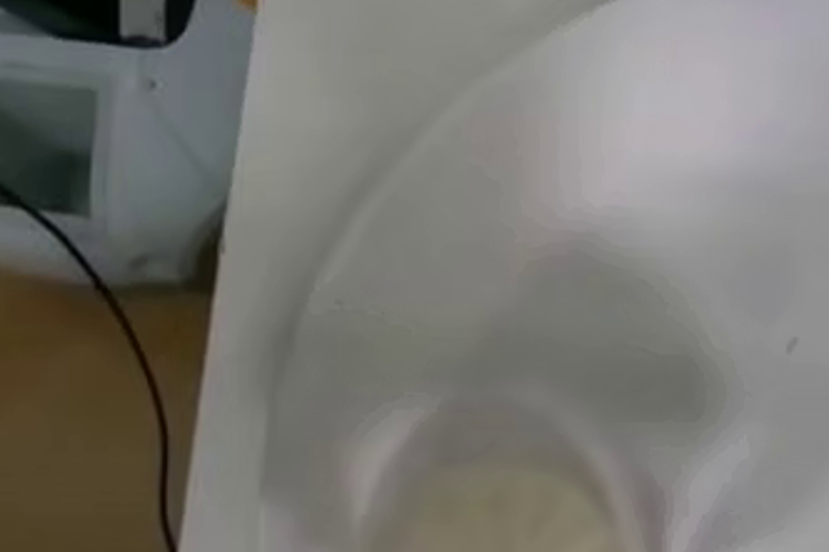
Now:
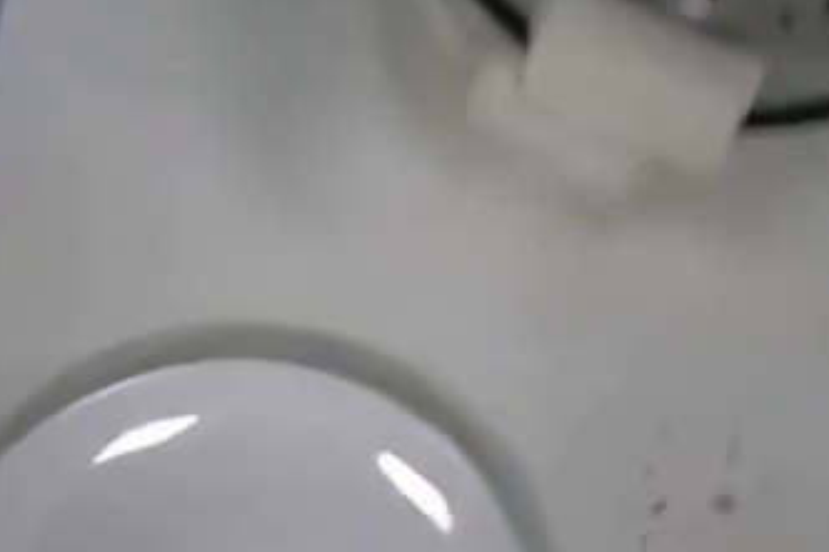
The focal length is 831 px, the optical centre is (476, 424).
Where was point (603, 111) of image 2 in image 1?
out of view
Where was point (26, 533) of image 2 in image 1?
[445, 286]
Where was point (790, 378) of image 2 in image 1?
out of view
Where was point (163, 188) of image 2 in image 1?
out of view
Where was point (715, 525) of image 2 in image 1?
out of view
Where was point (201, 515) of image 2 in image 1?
[718, 253]
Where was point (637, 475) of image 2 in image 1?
out of view
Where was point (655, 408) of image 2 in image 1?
out of view
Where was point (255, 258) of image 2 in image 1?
out of view
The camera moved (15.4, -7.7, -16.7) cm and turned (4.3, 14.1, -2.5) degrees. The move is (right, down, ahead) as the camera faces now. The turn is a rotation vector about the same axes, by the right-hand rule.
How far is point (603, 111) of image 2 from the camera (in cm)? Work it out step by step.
In image 1: out of view, so can't triangulate
Estimated depth ≈ 28.8 cm
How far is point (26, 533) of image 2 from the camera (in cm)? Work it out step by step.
In image 1: (445, 286)
Lens distortion: small
Without the rotation = (445, 286) rotated by (-4.3, -14.1, 2.5) degrees = (240, 340)
Parallax in x = 240 - 26 = 214 px
Pixels from centre = 240 - 476 = -236 px
Depth = (focal length × move right - pixels from centre × move ahead) / parallax = (831 × 15.4 - (-236) × (-16.7)) / 214 = (12797.4 - 3941.2) / 214 = 8856.2 / 214 = 41.4 cm
